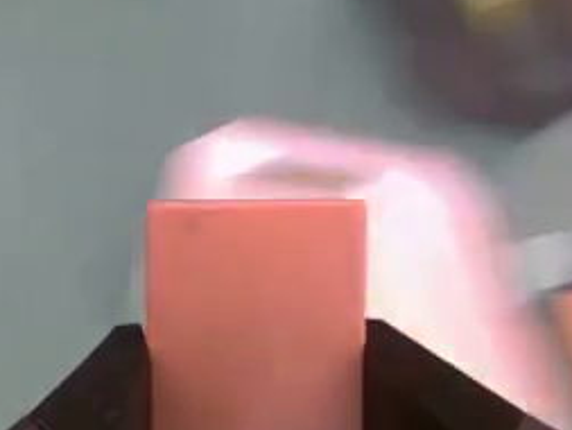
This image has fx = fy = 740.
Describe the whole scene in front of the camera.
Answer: A salmon-pink block is in the foreground, between two dark gripper fingers at the bottom of the view. Behind it is a blurry pink and white object on a grey surface. A dark, out-of-focus object with a yellow patch is in the upper right corner.
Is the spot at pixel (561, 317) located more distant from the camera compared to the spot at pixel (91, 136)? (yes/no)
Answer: Yes
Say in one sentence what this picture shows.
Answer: A close-up view shows a salmon-pink block between dark gripper fingers, with a blurred pink and white object behind it on a grey surface.
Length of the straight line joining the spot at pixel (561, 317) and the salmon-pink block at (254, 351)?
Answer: 37.4 cm
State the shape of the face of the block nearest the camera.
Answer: It looks rectangular, with straight edges.
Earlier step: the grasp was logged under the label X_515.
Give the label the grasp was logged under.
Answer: X_515
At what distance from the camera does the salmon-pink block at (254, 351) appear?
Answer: 9.6 cm
